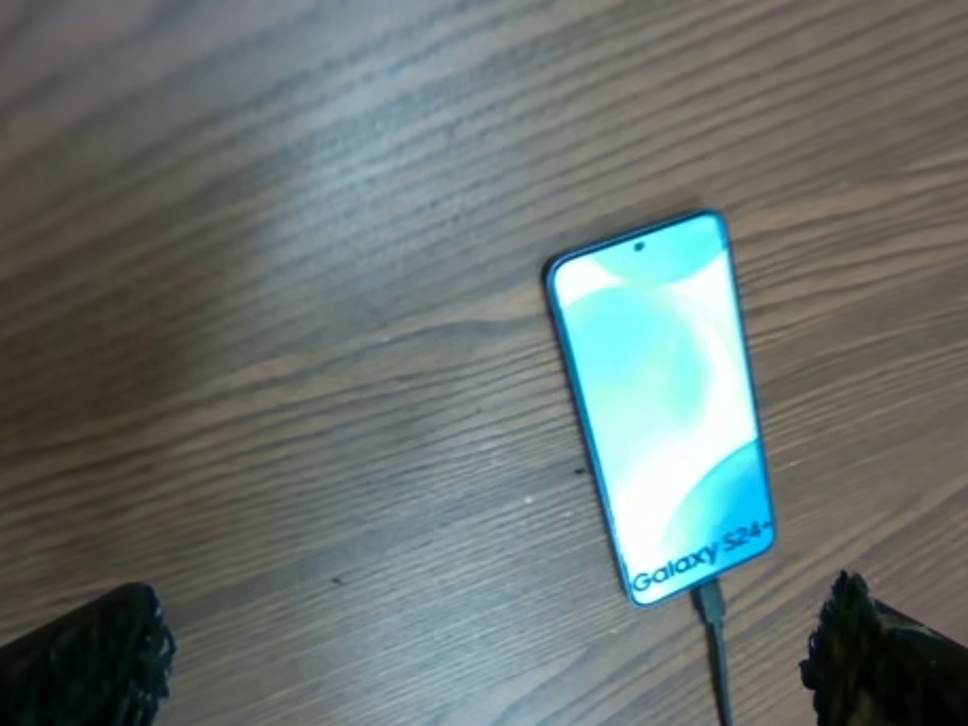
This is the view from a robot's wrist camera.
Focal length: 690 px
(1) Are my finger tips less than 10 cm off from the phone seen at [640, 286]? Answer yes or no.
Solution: No
